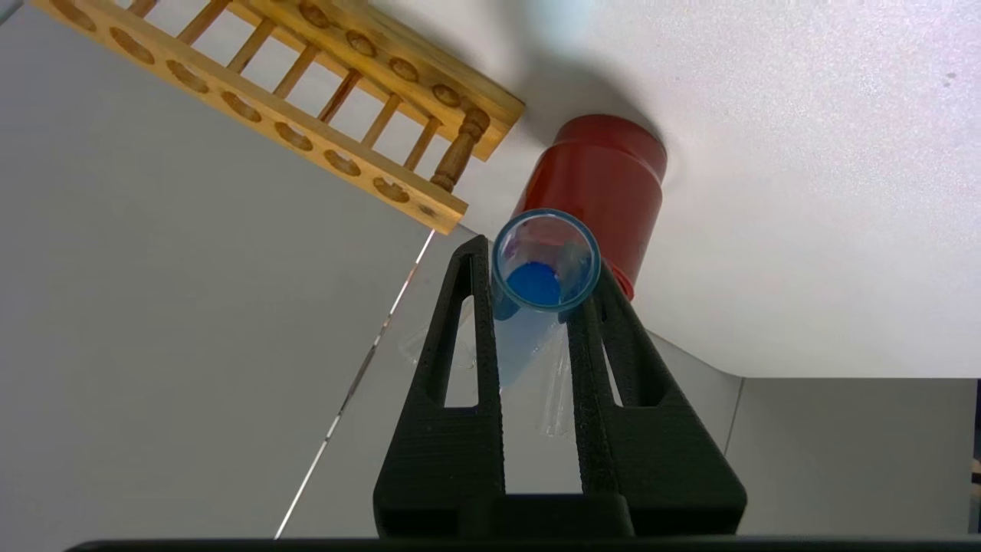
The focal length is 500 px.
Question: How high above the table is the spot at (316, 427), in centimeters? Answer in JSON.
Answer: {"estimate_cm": 23.0}

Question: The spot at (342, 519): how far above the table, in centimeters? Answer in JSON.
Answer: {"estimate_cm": 28.9}

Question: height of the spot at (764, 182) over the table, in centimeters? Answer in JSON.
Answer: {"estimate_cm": 0.0}

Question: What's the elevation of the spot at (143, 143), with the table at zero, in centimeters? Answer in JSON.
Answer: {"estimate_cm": 7.8}

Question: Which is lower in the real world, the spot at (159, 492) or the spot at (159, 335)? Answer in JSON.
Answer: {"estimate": "spot at (159, 335)"}

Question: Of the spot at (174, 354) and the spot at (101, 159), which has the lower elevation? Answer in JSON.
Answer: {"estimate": "spot at (101, 159)"}

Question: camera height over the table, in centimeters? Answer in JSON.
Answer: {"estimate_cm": 19.4}

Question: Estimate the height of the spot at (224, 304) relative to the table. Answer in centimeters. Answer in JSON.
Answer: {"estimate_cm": 17.0}

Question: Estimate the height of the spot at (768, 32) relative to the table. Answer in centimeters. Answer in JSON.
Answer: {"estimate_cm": 0.0}

